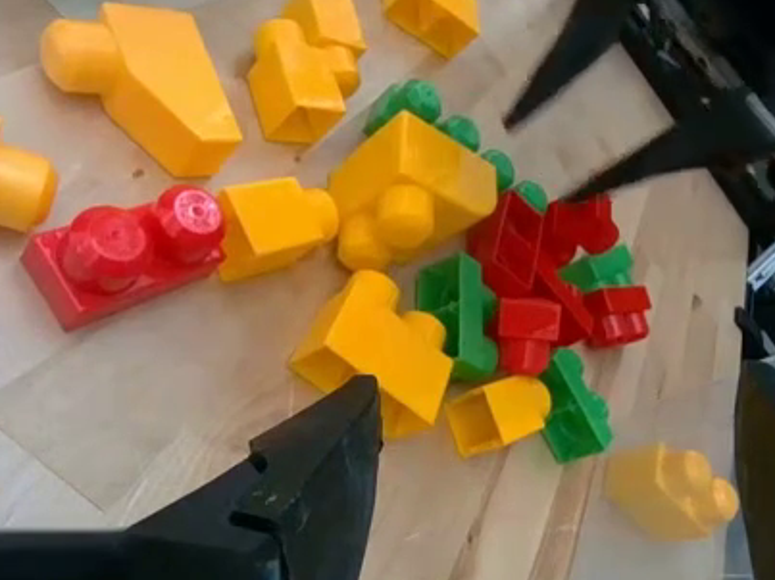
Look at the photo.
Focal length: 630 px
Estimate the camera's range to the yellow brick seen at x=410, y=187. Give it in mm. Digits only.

298

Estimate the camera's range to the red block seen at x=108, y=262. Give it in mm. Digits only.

211

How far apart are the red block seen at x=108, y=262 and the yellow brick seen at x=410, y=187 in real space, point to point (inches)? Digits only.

5.5

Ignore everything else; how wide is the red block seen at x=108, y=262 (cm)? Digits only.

3.8

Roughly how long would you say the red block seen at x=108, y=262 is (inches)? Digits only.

2.6

